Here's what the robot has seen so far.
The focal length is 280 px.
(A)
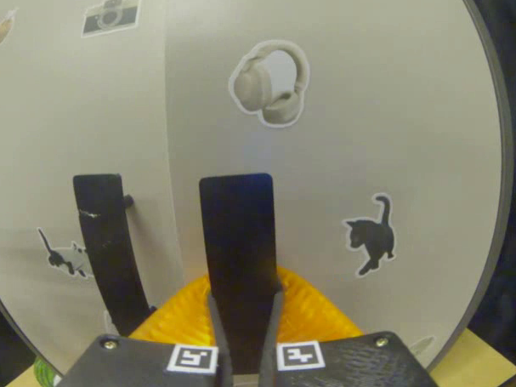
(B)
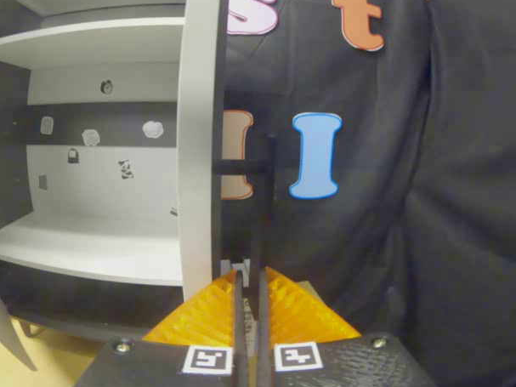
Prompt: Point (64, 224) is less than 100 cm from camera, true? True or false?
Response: True.

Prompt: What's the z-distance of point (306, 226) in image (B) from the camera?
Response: 86.4 cm.

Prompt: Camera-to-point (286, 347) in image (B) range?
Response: 7.4 cm.

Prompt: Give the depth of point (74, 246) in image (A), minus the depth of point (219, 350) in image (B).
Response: 7.7 cm.

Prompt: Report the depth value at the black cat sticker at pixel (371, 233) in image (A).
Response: 15.4 cm.

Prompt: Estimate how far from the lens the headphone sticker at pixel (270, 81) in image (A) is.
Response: 13.5 cm.

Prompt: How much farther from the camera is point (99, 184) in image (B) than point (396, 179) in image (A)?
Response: 43.1 cm.

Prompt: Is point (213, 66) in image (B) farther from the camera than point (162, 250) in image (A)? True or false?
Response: False.

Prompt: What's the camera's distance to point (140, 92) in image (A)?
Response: 13.4 cm.

